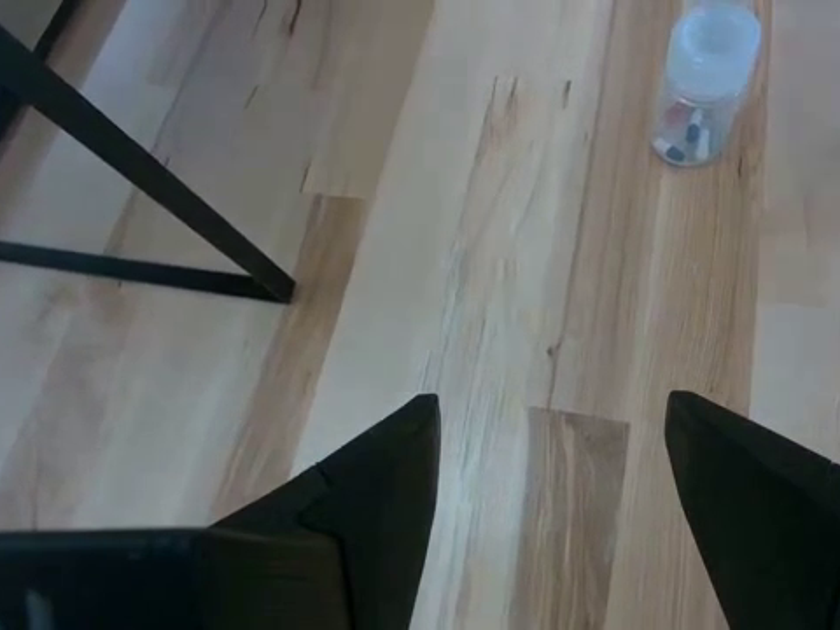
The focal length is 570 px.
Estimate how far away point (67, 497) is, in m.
0.24
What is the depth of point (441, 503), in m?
0.22
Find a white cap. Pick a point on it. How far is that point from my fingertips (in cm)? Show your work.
Where the fingertips would meet: at (553, 420), depth ~ 11.0 cm
White cap: at (714, 35), depth ~ 20.8 cm
Forward = object depth - fingertip depth = 20.8 - 11.0 = 9.8 cm
Right of the fingertips ~ 6.9 cm
Down from the fingertips ~ -12.5 cm
Total distance = sqrt(forward**2 + right**2 + down**2) = sqrt(9.8**2 + 6.9**2 + (-12.5)**2) = 17.3 cm
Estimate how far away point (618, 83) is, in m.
0.28
